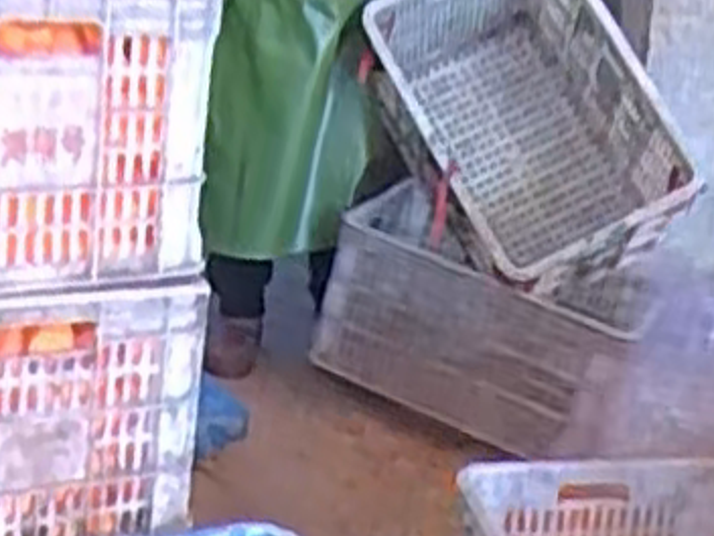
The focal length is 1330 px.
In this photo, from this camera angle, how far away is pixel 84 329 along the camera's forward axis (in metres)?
1.26

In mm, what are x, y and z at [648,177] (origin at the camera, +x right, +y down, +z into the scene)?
(487, -151, 2201)

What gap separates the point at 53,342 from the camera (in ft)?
4.08

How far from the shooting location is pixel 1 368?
1.22 m

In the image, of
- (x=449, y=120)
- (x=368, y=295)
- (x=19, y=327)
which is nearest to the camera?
(x=19, y=327)

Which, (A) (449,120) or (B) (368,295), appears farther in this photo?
(A) (449,120)

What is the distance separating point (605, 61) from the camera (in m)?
2.27

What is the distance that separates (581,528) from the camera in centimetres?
158.1

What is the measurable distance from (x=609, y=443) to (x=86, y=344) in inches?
42.07

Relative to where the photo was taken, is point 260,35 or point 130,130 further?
point 260,35

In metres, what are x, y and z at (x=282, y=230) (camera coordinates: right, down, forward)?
(-0.127, -0.065, 2.284)

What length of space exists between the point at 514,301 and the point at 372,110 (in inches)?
17.19

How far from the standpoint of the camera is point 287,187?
225.6 centimetres

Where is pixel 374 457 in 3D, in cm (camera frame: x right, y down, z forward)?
(3.0, 32.3, 226.7)

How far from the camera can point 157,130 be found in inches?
50.24

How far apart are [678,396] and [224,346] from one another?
0.85 metres

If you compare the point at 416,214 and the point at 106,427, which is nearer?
the point at 106,427

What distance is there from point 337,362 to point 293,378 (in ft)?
0.39

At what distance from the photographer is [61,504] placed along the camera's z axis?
4.221ft

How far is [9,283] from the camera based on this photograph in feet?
4.01

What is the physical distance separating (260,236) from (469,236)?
1.274 ft

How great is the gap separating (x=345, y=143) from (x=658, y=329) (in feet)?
2.03

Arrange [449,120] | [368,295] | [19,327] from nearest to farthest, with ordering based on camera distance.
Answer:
[19,327] → [368,295] → [449,120]
